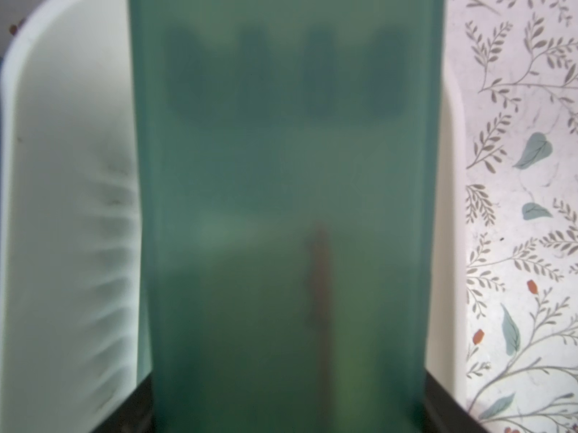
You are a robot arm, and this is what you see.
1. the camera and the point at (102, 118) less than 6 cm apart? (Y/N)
N
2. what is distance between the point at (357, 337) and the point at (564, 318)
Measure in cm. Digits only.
20.6
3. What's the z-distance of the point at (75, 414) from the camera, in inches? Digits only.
4.2
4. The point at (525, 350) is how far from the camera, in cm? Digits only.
16.7
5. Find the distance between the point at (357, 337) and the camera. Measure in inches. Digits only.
2.6
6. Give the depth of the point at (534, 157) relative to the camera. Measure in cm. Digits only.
16.8
